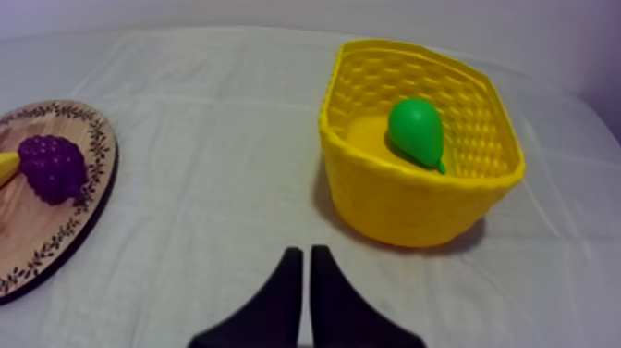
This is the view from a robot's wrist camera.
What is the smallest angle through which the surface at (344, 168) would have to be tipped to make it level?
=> Around 78°.
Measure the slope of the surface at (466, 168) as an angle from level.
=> Around 76°.
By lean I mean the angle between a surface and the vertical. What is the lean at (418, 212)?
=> Around 7°.
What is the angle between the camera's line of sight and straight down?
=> Around 44°.
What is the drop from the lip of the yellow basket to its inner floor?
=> Around 10 centimeters.
